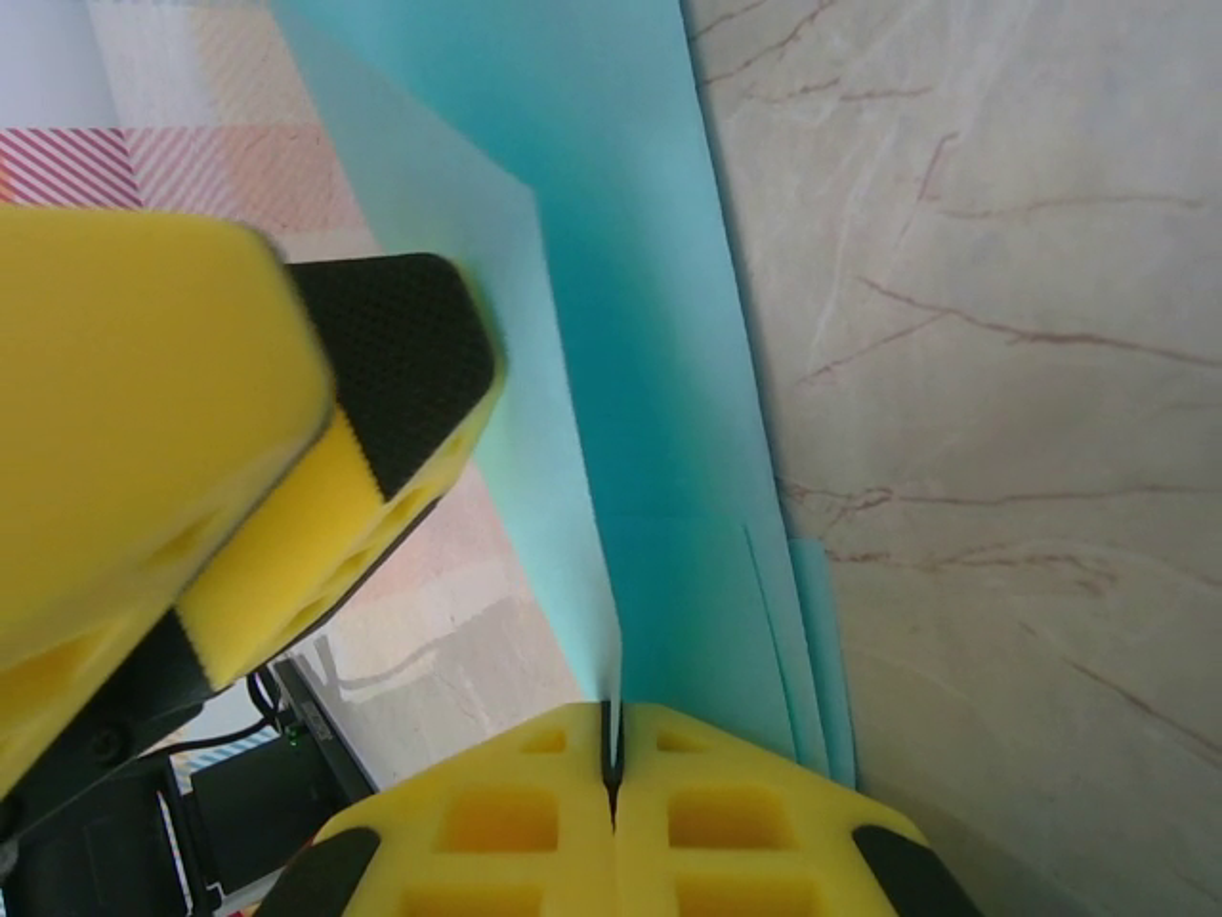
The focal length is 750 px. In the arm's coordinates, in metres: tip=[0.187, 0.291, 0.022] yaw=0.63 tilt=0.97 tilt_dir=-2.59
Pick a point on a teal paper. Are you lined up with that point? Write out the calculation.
Teal paper: at (575, 90)
Spot straight below the gripper: (675, 712)
Offset right in the image ≈ -0.019 m
Offset up in the image ≈ 0.074 m
Image right, in the arm's axes = (cos(yaw), sin(yaw)) = (cos(0.63), sin(0.63)) = (0.808, 0.589)
Image up, in the arm's axes = (-sin(yaw), cos(yaw)) = (-0.589, 0.808)
Move = offset right × image right + offset up × image up = -0.019 × (0.808, 0.589) + 0.074 × (-0.589, 0.808) = (-0.059, 0.049) m
Target = tip + move = (0.187, 0.291) + (-0.059, 0.049) = (0.128, 0.340) m
Length of the move = √((-0.059)² + 0.049²) = 0.077 m
Lined up (within 0.02 m)? 0.077 ≥ 0.02, so no
